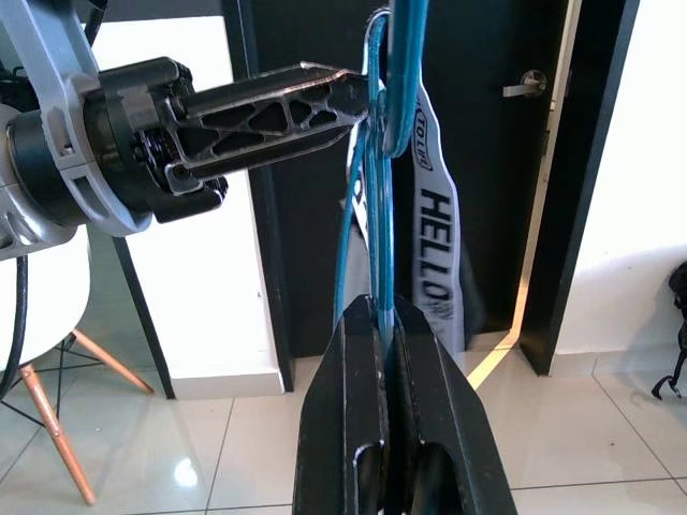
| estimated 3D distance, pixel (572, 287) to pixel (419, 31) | 116.7 centimetres. |
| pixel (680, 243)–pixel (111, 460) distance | 148.7 centimetres. |
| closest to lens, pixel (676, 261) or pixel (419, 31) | Pixel (419, 31). |
